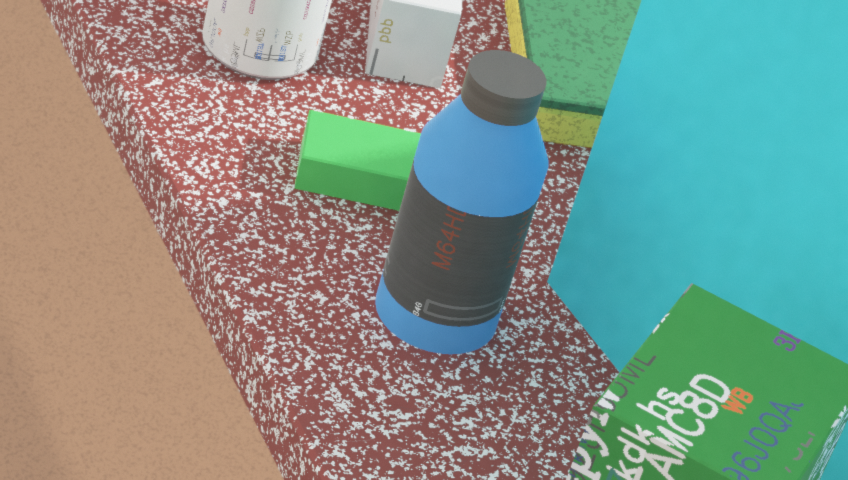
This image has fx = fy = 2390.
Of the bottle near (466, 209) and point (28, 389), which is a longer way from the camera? point (28, 389)
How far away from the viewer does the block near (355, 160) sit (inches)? 39.4 inches
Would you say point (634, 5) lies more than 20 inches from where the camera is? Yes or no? yes
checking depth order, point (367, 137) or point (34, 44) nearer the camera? point (367, 137)
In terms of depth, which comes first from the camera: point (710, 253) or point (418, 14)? point (710, 253)
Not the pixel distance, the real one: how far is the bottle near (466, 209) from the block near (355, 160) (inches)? 4.4 inches
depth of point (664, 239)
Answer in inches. 36.2 inches
